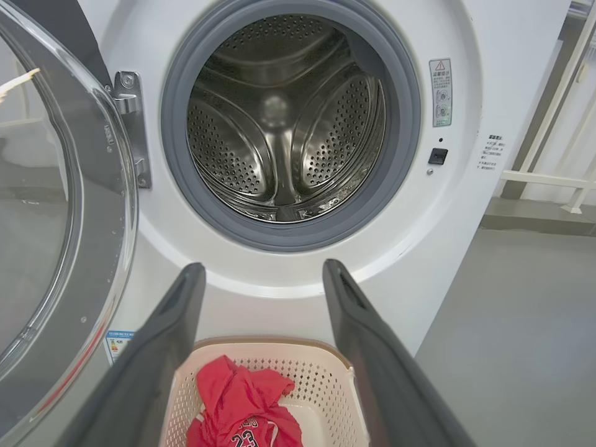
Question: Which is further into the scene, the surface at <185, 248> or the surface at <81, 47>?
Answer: the surface at <185, 248>

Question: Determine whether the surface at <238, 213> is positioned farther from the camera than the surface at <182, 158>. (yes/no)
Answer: yes

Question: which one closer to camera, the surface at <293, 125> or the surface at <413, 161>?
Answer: the surface at <413, 161>

